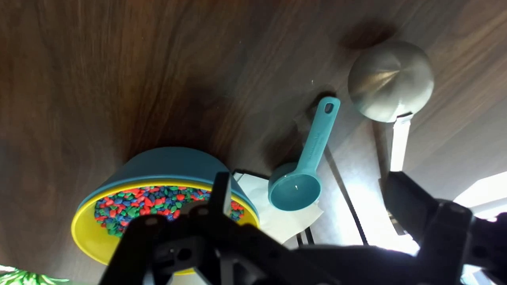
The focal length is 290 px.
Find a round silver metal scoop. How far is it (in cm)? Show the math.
Position in the image: (391, 78)
Edges: (348, 86), (415, 113)
Apparent span = √((415 − 348)² + (113 − 86)²) = 72 px
True span ≈ 5.6 cm
Distance from the camera = focal length × true span / apparent span = 290 × 5.6 / 72 = 22.6 cm
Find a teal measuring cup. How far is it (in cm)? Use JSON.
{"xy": [294, 181], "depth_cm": 33.4}
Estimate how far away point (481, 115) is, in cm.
32.1
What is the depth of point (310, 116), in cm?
29.6
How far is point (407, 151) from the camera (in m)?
0.355
